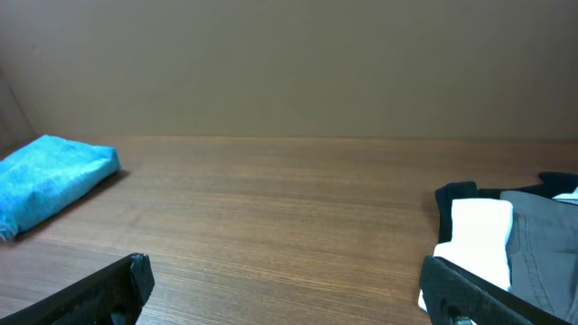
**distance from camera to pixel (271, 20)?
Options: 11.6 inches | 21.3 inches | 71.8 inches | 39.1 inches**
21.3 inches

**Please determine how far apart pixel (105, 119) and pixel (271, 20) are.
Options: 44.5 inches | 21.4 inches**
21.4 inches

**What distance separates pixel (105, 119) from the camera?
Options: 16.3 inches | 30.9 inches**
30.9 inches

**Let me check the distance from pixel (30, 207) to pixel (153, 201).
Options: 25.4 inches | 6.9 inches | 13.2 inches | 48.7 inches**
6.9 inches

